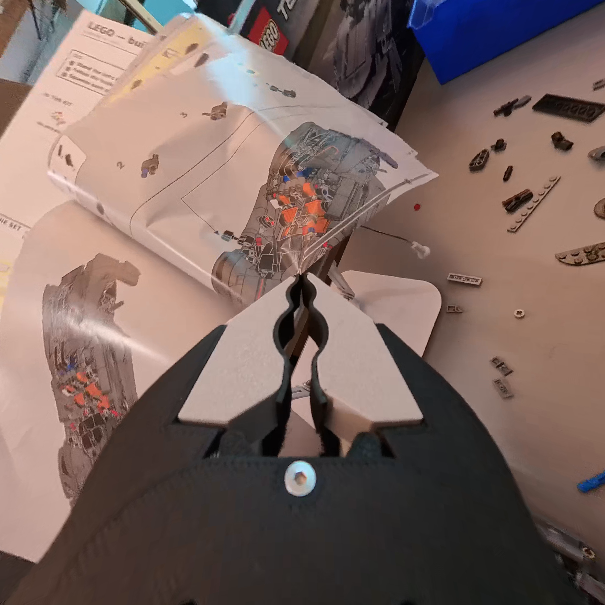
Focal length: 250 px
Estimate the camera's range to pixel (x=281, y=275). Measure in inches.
Approximately 6.1 inches.
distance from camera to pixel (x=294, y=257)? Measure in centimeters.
Pixel (x=294, y=257) sits about 15.4 centimeters away.
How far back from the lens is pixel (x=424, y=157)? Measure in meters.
Around 0.377 meters.
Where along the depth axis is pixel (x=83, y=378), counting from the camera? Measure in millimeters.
Somewhere near 176 millimeters.
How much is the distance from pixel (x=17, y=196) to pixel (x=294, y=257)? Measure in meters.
0.251 meters or so.
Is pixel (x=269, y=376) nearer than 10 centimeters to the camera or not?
yes
